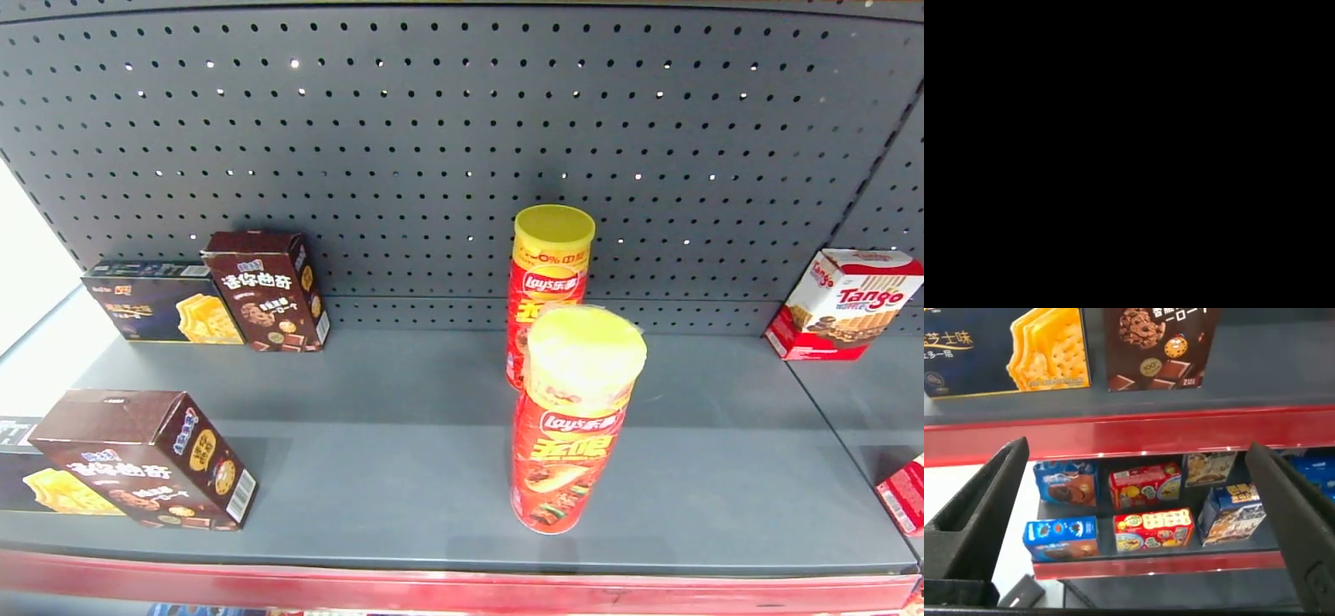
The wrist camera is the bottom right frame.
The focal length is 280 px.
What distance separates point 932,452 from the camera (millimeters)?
~264 millimeters
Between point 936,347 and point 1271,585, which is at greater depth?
point 1271,585
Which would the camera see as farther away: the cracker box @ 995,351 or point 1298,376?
point 1298,376
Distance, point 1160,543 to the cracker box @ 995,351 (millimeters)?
~468 millimeters
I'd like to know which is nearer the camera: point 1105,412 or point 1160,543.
point 1105,412
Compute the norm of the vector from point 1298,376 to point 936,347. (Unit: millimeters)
~346 millimeters
